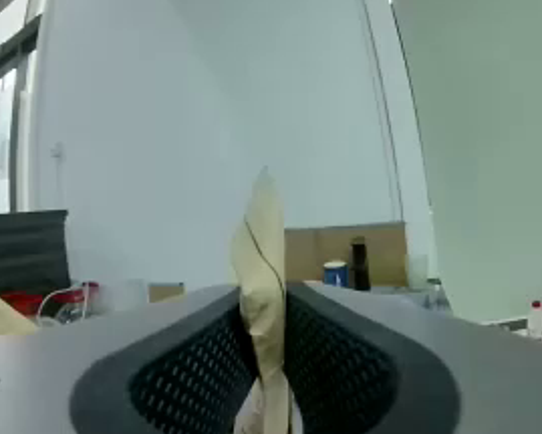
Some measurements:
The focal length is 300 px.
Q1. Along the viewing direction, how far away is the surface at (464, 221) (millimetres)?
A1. About 1083 mm.

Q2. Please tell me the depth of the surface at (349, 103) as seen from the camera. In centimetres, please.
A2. The surface at (349, 103) sits about 106 cm away.

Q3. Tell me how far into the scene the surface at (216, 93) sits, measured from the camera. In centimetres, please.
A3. Roughly 125 cm.

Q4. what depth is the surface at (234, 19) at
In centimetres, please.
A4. The depth is 117 cm.

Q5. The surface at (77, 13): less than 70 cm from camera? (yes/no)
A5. No

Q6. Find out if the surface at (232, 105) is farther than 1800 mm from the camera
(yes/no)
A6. No

